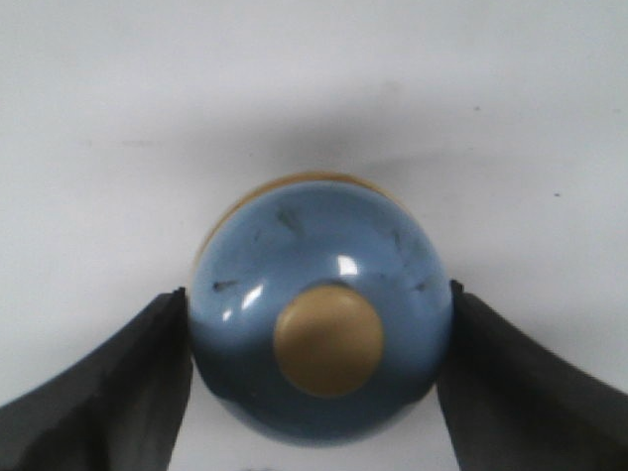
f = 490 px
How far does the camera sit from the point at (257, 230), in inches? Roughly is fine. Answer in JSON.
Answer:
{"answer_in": 4}
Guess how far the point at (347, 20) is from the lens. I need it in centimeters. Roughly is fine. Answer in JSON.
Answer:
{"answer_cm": 16}
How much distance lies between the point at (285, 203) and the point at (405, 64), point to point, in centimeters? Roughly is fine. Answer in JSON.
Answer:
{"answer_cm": 9}
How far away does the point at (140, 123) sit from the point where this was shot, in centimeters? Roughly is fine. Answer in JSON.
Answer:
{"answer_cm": 15}
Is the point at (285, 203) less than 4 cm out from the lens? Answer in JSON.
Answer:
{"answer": false}
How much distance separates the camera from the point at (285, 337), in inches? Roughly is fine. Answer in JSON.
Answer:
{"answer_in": 3}
